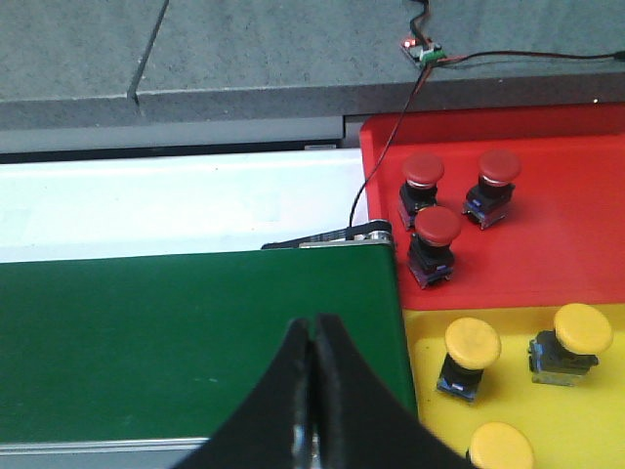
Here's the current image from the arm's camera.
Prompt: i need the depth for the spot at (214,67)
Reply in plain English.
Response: About 0.531 meters from the camera.

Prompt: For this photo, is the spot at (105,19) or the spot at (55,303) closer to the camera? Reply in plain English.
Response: I'd say the spot at (55,303).

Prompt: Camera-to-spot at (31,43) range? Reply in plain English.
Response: 0.584 meters.

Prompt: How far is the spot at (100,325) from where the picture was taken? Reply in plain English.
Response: I'd estimate 0.367 meters.

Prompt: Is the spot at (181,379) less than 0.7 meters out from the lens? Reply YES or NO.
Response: YES

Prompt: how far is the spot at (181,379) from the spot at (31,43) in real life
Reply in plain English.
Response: They're about 0.476 meters apart.

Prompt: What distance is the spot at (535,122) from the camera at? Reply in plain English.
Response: I'd say 0.544 meters.

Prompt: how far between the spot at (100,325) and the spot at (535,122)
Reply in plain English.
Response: It's about 0.488 meters.

